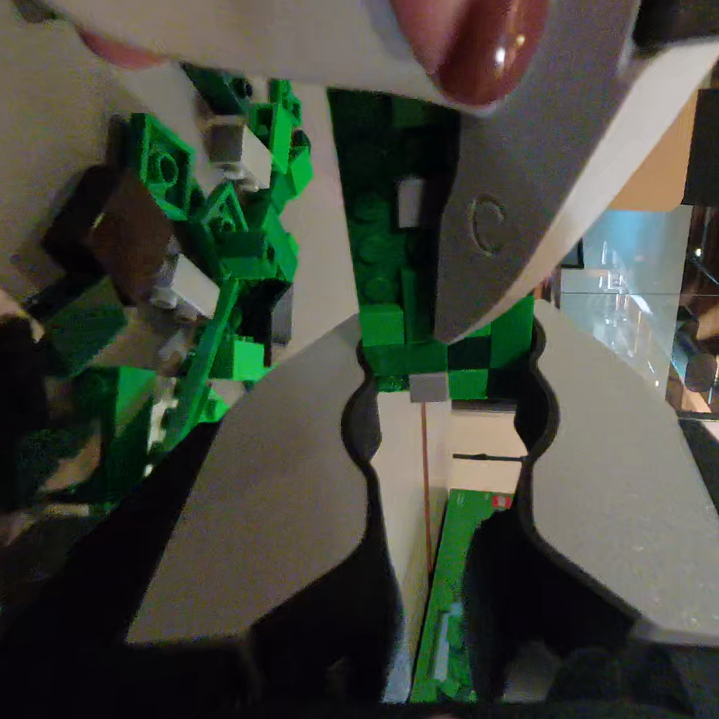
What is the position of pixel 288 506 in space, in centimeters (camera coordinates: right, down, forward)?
(-0.9, 2.0, 8.1)

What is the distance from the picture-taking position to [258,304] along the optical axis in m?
0.155

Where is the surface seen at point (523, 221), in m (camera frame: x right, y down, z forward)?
(0.021, -0.017, 0.069)

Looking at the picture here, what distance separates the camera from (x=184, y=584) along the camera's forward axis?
0.238 ft

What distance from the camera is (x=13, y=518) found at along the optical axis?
0.319 ft

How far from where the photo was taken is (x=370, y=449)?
10.6cm

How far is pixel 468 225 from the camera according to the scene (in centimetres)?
7.8

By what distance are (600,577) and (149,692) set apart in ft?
0.165

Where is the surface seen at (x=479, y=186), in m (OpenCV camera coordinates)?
(0.016, -0.023, 0.072)

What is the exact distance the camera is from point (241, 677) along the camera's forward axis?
66 mm

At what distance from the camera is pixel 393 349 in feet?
0.356

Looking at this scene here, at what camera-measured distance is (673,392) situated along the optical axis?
3.820 metres

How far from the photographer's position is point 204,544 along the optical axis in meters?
0.077
